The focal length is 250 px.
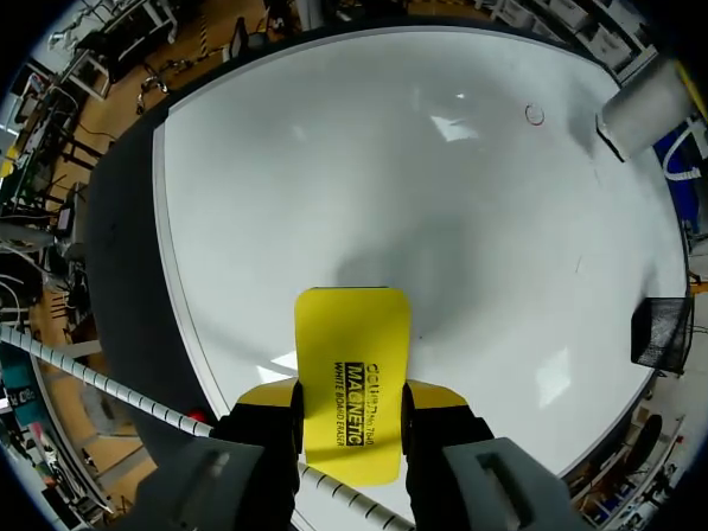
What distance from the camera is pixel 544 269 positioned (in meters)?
0.16

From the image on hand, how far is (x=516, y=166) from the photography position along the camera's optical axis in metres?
0.17

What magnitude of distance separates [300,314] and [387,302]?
0.04m

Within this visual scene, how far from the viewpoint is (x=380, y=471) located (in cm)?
9.3

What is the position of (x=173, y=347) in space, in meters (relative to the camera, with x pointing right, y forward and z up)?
(-0.156, 0.166, -0.069)

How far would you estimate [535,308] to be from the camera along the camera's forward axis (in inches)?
6.34

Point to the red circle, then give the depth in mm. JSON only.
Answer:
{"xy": [535, 114], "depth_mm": 176}

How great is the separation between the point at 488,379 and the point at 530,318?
6.0 cm

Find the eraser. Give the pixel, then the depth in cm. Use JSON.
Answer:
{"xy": [354, 376], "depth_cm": 9.8}

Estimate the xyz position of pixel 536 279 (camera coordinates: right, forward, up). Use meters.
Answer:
(0.148, 0.163, -0.010)

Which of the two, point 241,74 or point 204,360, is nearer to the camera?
point 204,360

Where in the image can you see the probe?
(646, 107)

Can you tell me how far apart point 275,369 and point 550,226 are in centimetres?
25.2

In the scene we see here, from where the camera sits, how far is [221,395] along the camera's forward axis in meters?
0.16

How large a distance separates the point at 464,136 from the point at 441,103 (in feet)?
0.13

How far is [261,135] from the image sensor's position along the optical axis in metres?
0.18

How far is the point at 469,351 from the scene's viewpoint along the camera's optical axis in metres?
0.16

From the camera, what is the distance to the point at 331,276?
16.6 cm

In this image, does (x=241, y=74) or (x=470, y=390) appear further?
(x=241, y=74)

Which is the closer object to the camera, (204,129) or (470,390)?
(470,390)
